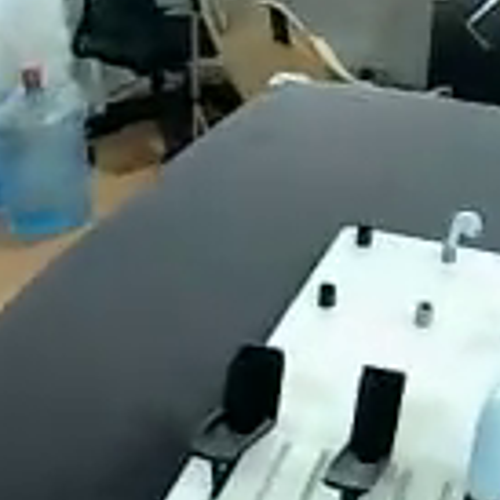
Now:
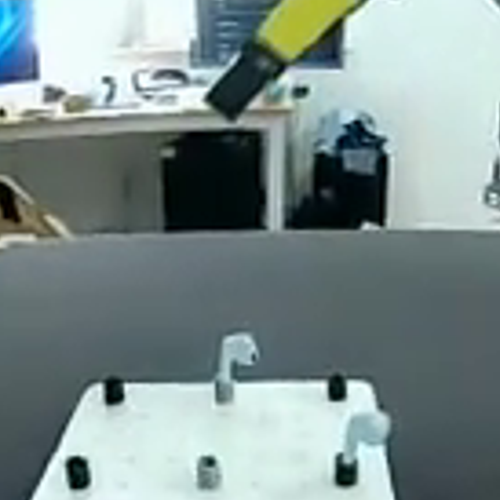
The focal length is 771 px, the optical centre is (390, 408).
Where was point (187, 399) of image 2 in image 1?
[420, 254]
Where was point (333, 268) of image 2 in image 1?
out of view
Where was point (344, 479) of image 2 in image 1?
out of view
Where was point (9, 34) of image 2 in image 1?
out of view
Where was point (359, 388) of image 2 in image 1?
out of view
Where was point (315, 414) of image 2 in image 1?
out of view
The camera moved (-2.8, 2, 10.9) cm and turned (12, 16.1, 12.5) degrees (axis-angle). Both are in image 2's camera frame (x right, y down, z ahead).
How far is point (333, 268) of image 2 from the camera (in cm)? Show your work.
Same point in image 1: out of view, so can't triangulate
Estimated depth ≈ 63.4 cm
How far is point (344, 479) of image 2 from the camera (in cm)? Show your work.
Same point in image 1: out of view, so can't triangulate
Estimated depth ≈ 33.2 cm
